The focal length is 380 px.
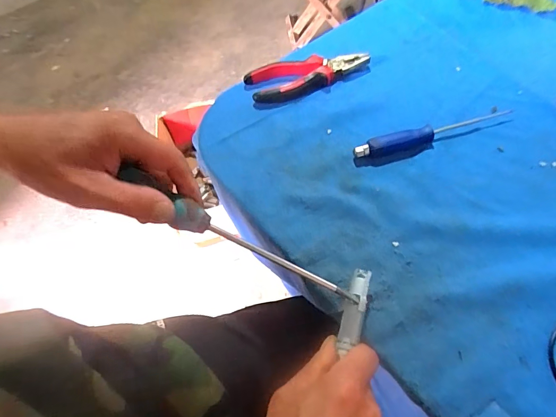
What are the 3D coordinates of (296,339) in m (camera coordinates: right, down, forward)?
(0.023, 0.159, 0.454)

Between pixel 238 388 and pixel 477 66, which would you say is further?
pixel 477 66

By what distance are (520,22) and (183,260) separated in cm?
96.1

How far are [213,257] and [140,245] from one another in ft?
0.791

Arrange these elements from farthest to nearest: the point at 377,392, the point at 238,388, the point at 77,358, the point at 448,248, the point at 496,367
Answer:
the point at 377,392 → the point at 238,388 → the point at 77,358 → the point at 448,248 → the point at 496,367

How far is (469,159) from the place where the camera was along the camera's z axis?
0.403 m

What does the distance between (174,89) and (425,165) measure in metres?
1.274

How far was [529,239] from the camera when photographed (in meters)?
0.348

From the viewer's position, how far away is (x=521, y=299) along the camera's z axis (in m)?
0.320

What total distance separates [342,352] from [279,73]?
35.5 cm

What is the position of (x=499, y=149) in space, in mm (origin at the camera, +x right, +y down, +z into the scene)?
(247, -66, 408)

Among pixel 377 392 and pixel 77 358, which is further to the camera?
pixel 377 392

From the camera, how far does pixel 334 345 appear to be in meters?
0.309

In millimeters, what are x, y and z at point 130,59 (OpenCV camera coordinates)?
(-651, -661, 1700)

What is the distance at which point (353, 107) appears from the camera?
1.510ft

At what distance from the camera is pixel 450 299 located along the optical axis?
1.072 feet

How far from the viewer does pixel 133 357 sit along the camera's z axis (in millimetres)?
418

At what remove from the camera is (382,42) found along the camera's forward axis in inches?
20.26

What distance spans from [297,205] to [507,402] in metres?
0.246

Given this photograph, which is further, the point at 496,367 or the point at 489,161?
the point at 489,161

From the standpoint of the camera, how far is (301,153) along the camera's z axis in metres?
0.430

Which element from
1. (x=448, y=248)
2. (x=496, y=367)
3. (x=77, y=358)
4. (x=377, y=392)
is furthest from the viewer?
(x=377, y=392)
